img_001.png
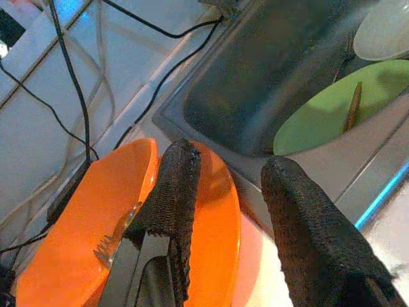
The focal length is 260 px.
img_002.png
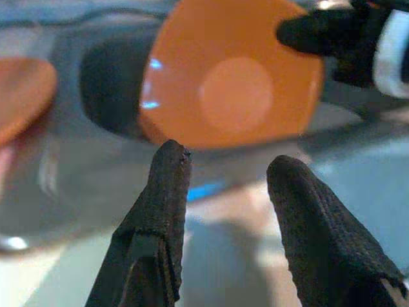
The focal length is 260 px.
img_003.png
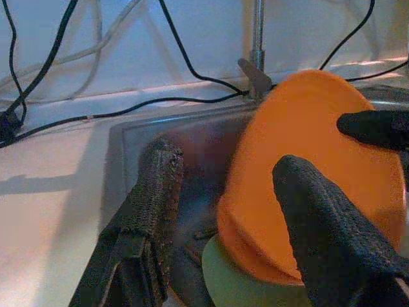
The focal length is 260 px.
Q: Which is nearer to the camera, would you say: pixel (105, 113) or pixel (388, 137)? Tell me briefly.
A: That would be pixel (388, 137).
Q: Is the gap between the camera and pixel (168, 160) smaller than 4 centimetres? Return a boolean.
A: false
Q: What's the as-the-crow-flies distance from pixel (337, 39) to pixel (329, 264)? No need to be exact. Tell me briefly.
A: About 62 centimetres apart.
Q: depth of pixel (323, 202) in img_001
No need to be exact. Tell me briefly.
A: It's 7 centimetres away.
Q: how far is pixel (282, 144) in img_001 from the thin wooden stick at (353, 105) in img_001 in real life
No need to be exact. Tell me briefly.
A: They're about 12 centimetres apart.
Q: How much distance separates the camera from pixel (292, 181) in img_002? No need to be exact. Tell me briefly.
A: Roughly 8 centimetres.
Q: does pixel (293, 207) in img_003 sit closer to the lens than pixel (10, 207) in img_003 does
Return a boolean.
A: true
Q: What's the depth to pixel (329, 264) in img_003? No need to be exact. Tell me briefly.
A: Roughly 6 centimetres from the viewpoint.
